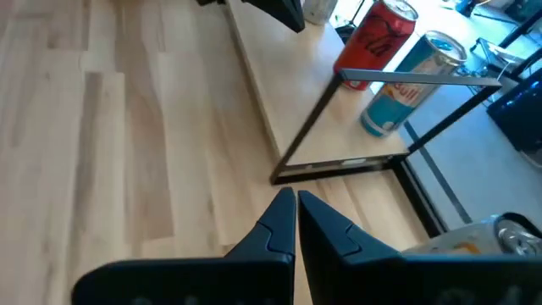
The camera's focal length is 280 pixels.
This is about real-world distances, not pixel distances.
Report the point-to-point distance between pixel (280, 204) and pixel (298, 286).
22.9 centimetres
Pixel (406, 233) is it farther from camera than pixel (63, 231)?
Yes
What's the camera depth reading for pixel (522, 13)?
381.6 centimetres
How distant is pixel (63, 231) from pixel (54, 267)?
3.0 centimetres
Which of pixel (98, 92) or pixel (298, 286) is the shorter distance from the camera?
Pixel (298, 286)
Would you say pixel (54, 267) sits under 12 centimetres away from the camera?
No
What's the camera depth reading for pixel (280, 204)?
8.7 centimetres
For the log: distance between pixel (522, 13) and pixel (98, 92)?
539.5 centimetres
